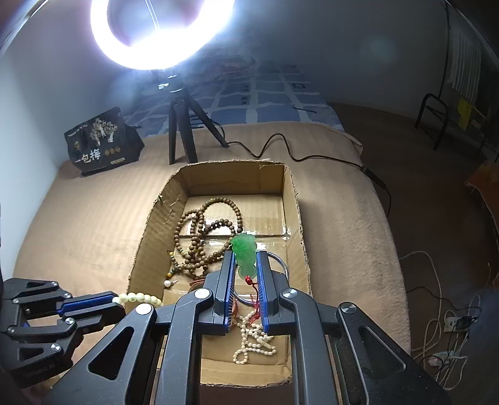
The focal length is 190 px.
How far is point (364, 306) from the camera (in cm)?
17.8
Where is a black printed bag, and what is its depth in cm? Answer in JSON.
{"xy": [99, 143], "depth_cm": 37.1}
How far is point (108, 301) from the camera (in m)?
0.110
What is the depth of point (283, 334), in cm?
6.7
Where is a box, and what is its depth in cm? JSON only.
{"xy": [146, 230], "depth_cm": 20.8}
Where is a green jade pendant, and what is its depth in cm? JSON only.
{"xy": [245, 254], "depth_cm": 13.2}
